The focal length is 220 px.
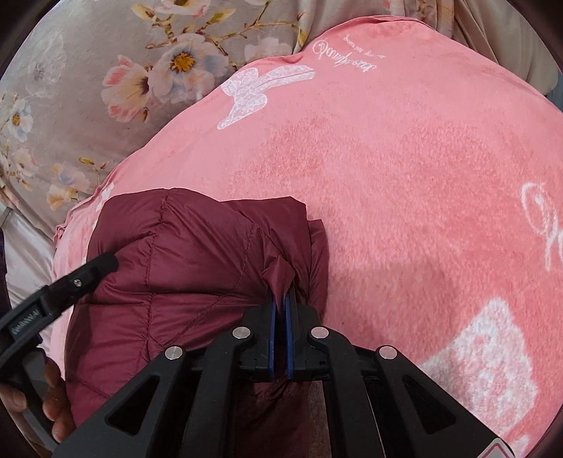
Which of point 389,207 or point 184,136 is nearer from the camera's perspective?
point 389,207

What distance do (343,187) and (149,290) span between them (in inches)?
6.22

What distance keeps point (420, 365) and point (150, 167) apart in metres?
0.632

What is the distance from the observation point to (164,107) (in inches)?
19.07

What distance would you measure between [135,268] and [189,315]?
4.8 centimetres

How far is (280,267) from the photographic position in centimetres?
11.3

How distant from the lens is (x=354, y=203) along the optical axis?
0.156 metres

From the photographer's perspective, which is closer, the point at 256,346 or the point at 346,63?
the point at 256,346

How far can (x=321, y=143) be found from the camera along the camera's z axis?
208mm

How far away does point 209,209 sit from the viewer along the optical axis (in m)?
0.128

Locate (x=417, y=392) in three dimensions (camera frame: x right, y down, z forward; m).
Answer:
(0.044, 0.051, 0.047)

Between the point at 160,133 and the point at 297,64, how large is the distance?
0.417 m

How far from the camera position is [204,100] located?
0.477m

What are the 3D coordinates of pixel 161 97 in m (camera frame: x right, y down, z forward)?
(-0.340, -0.390, 0.449)

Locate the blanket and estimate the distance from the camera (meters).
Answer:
[405,183], 0.144 meters

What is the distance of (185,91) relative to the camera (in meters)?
0.469

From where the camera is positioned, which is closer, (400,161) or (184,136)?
(400,161)

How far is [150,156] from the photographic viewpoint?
0.491 metres
